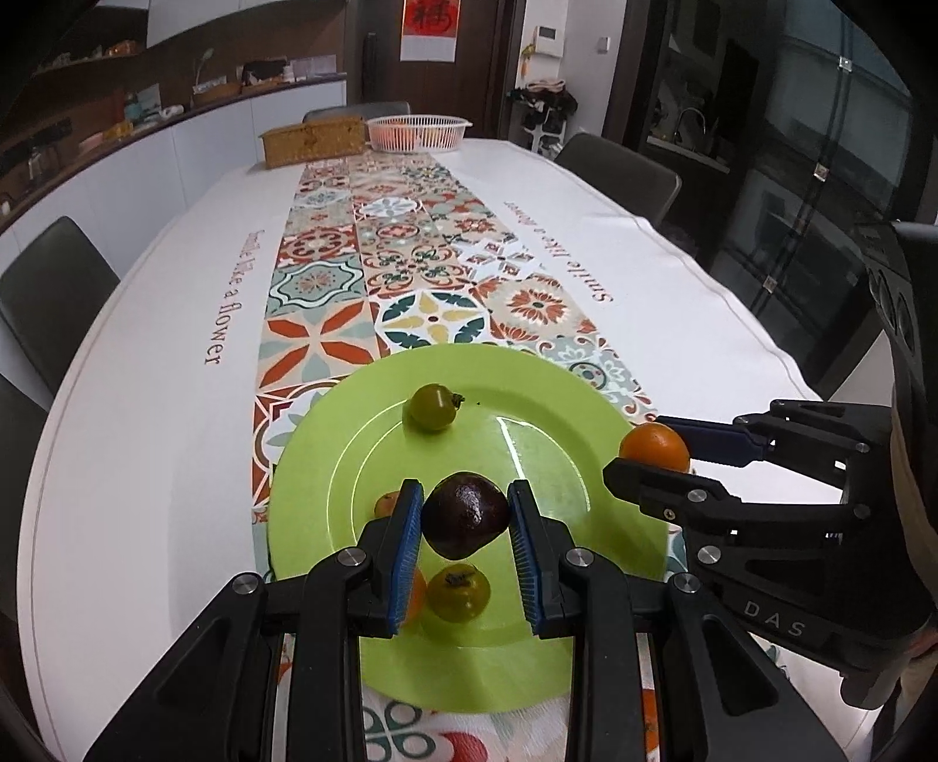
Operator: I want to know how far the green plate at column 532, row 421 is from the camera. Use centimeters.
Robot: ~22.8 centimeters.
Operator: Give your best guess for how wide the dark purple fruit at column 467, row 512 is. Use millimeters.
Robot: ~28 millimeters.
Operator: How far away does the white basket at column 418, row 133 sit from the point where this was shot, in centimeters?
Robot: ~68.7 centimeters.
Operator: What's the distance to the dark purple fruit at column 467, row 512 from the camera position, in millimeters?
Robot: ~104 millimeters.
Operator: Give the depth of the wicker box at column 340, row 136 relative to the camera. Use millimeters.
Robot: ~649 millimeters.
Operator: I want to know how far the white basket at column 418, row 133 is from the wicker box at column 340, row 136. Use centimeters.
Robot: ~18.7 centimeters.
